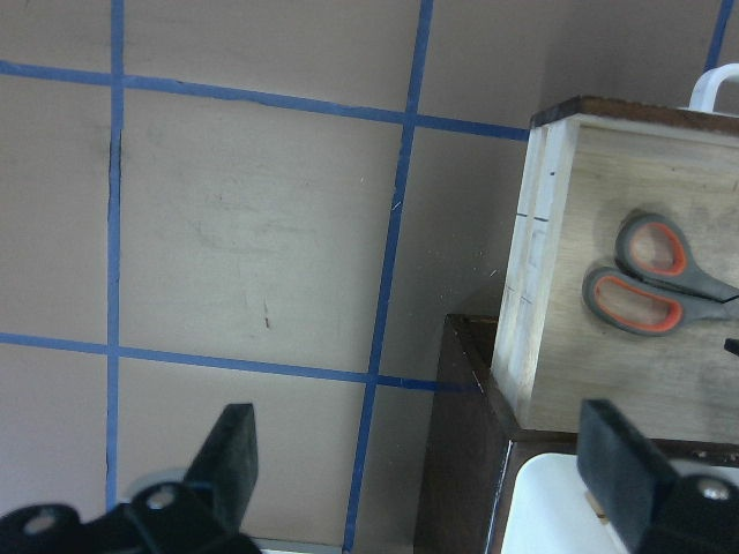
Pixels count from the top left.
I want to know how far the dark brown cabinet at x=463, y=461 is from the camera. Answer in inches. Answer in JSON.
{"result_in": 14.8}
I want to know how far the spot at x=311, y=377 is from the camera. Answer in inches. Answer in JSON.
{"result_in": 19.8}
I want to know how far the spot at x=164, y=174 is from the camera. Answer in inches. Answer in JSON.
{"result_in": 17.8}
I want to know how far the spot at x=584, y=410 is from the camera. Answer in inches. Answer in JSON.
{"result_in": 5.4}
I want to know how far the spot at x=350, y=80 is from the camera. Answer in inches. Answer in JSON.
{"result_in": 17.2}
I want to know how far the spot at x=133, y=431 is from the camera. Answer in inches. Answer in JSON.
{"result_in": 20.2}
